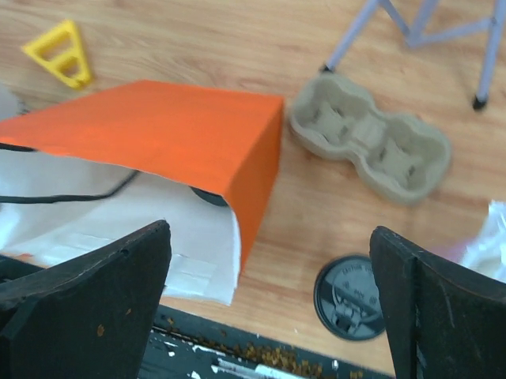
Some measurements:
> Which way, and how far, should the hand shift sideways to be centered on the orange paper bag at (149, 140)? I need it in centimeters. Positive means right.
-10.6
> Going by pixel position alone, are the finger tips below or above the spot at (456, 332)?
above
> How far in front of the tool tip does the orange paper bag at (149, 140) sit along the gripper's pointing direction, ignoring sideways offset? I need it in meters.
0.130
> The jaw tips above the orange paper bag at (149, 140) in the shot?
no
